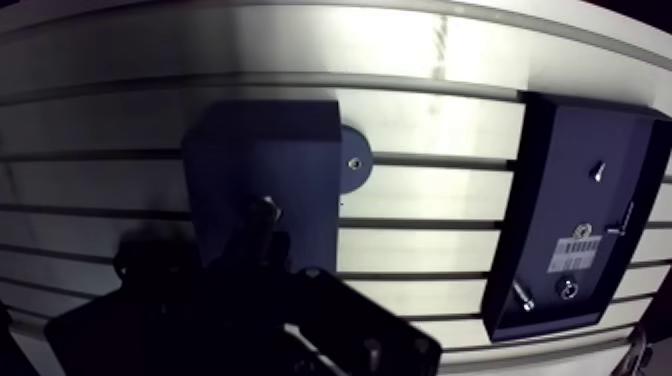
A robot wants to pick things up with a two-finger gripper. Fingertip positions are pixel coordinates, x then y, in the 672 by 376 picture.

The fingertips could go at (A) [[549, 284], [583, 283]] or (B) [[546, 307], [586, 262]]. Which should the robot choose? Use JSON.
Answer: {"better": "A", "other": "blocked"}

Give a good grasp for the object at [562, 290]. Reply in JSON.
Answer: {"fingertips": [[543, 282], [586, 288]]}

